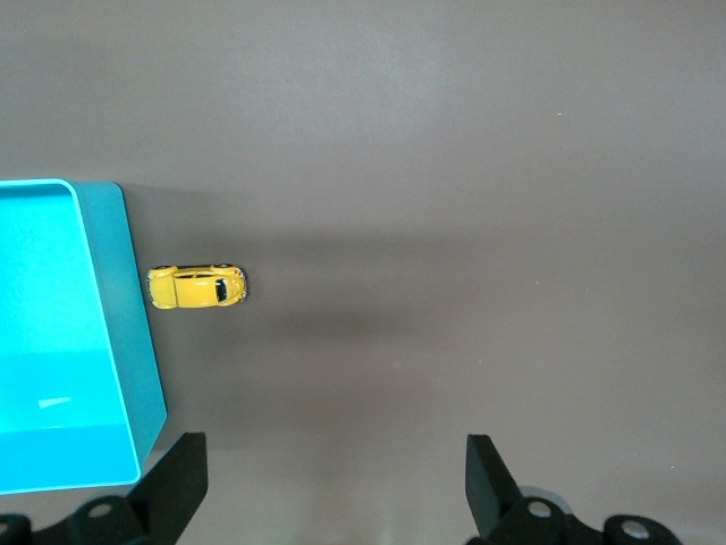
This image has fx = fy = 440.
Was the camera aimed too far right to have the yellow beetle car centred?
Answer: Yes
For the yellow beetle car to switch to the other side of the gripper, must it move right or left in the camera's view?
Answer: Right
